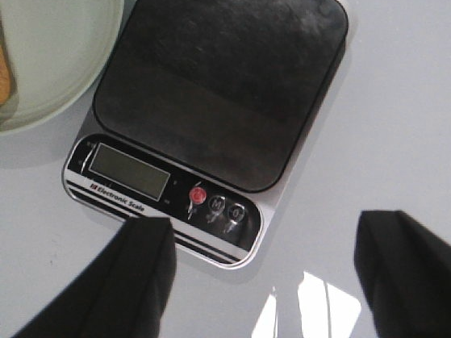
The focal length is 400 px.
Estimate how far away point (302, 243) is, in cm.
29.6
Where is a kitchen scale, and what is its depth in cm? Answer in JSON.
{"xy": [227, 56], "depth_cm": 26.5}
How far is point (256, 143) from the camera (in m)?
0.26
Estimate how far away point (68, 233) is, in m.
0.30
